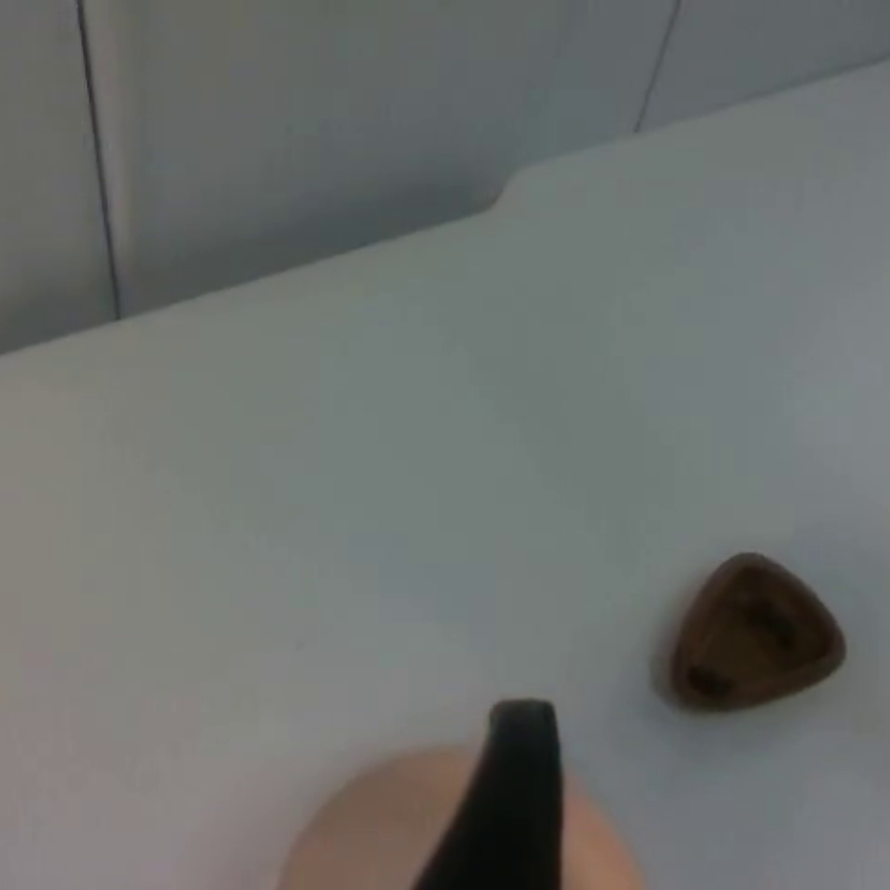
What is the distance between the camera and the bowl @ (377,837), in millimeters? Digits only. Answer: 471
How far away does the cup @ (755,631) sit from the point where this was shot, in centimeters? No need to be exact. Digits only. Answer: 59
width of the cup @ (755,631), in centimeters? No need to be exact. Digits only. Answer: 7
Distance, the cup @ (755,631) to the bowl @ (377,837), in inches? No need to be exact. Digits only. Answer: 9
